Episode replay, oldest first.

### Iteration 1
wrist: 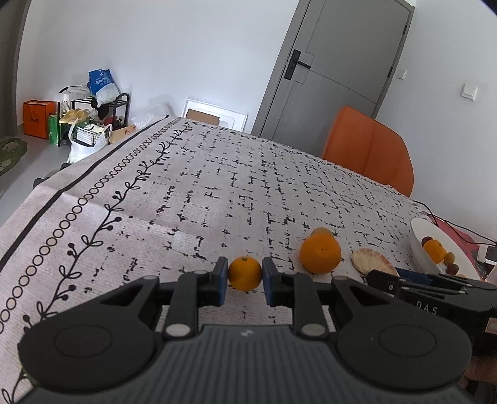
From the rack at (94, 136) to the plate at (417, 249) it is 1647 mm.

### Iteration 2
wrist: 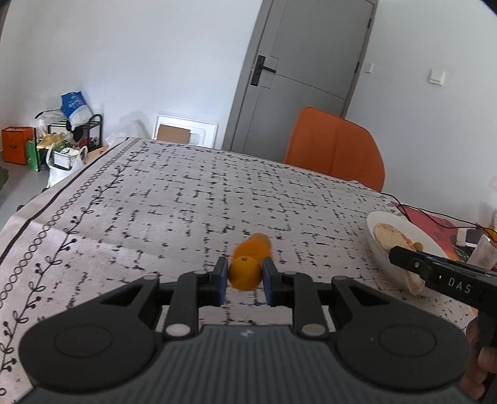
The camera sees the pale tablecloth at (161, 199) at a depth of 294 mm.
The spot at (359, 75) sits 1459 mm from the camera.
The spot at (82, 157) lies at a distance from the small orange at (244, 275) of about 1627 mm.
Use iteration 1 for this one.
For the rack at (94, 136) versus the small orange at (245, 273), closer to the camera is the small orange.
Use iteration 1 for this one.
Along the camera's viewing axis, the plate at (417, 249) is 257 mm out.
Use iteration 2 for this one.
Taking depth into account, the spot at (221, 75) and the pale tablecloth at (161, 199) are 1474 mm apart.
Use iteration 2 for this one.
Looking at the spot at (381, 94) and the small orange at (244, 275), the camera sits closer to the small orange at (244, 275).
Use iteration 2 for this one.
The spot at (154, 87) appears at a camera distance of 1426 mm.
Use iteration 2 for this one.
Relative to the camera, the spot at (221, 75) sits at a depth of 1440 mm.
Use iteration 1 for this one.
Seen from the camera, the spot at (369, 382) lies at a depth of 37 mm.
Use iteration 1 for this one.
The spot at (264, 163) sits 387 mm from the camera.
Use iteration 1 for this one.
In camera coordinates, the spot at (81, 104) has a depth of 1376 mm.
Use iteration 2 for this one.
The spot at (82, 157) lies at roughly 1250 mm from the camera.
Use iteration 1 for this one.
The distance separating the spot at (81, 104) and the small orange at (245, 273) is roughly 2030 mm.
